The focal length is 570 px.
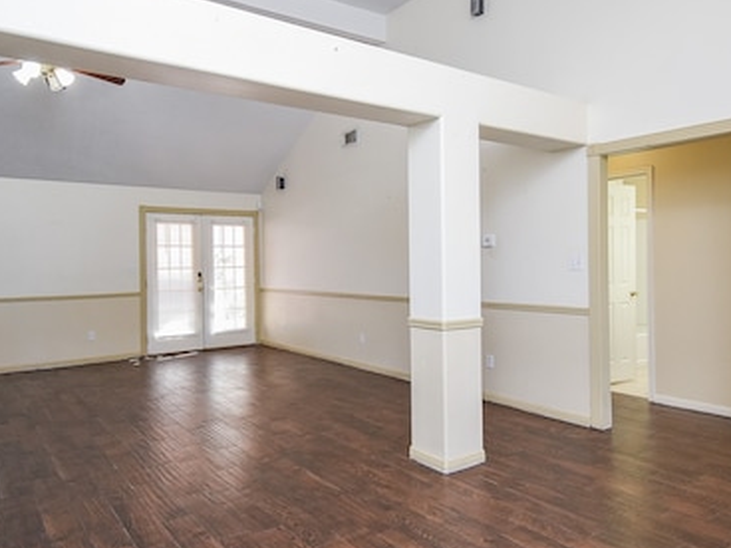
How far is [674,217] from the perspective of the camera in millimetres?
4793

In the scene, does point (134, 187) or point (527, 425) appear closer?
point (527, 425)

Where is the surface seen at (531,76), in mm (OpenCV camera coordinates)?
(1336, -1596, 4590)

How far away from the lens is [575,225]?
424 centimetres

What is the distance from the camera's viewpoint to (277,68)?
276 cm

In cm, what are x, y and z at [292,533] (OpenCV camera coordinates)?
(-34, 121, 267)

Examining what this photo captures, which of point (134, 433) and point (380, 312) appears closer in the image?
point (134, 433)

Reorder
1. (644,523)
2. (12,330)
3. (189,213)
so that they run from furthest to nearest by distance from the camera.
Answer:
(189,213) → (12,330) → (644,523)

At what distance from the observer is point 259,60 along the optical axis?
2.70 m

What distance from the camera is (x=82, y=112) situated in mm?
6272

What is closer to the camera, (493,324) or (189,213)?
(493,324)

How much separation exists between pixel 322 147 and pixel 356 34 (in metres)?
1.61

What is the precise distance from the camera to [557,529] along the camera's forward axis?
2667 millimetres

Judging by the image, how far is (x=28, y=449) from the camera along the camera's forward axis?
3.91 metres

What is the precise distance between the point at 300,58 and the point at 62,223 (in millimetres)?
5381

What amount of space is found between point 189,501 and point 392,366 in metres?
3.36

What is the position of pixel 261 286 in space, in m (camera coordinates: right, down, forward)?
(-1.58, 0.19, 8.63)

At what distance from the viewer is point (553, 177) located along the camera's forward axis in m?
4.40

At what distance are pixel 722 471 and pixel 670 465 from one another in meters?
0.27

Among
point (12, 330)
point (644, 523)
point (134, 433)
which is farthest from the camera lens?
point (12, 330)

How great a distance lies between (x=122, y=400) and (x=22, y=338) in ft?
7.68

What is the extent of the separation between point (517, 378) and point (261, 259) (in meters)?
4.94

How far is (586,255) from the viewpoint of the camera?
13.7 feet
